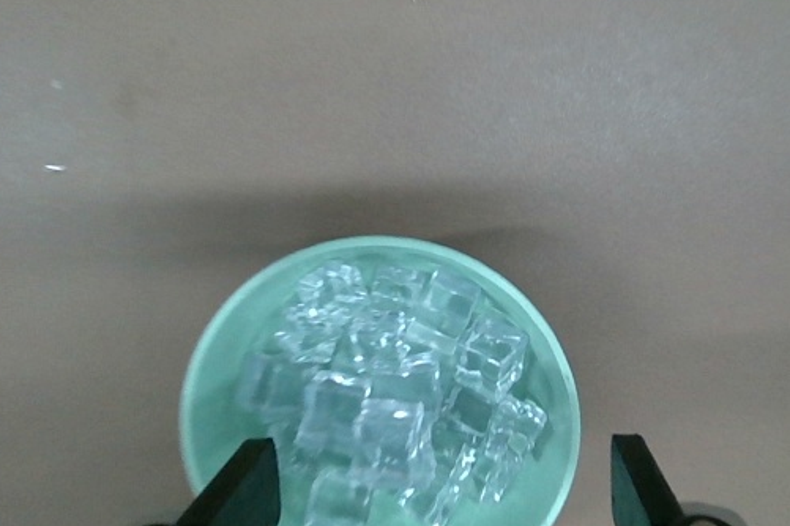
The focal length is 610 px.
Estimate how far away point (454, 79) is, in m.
0.24
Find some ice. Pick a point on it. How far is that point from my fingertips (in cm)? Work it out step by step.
Where the fingertips would meet: at (444, 452), depth ≈ 16.4 cm
Ice: at (339, 504), depth ≈ 23.6 cm
Ahead = object depth − fingertip depth = 23.6 − 16.4 = 7.2 cm
Right of the fingertips ≈ -4.6 cm
Down from the fingertips ≈ 4.7 cm
Distance = √(ahead² + right² + down²) = √(7.2² + (-4.6)² + 4.7²) = 9.8 cm
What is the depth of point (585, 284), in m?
0.25
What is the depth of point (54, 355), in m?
0.25
